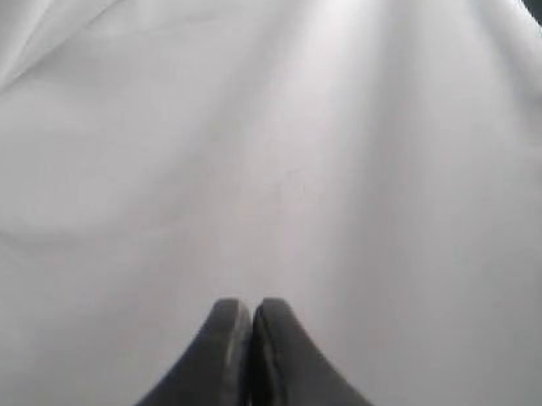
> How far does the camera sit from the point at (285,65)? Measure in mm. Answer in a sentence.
The range from the camera to the point at (285,65) is 804 millimeters.
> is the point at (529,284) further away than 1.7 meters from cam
No.
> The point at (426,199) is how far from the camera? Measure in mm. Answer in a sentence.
The distance between the lens and the point at (426,199) is 741 millimeters.
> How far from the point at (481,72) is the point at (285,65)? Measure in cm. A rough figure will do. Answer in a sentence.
Taking depth into account, the point at (285,65) and the point at (481,72) are 23 centimeters apart.
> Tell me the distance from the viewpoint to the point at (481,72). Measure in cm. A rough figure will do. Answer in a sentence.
The depth of the point at (481,72) is 76 centimeters.
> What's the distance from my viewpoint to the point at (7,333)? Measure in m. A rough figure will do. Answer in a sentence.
Measured from the camera, the point at (7,333) is 0.79 meters away.
